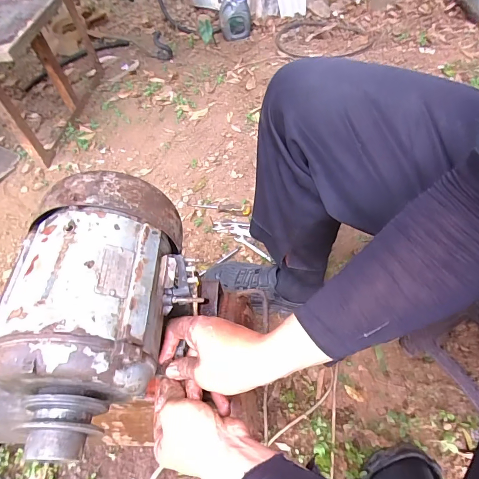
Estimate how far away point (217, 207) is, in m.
1.023
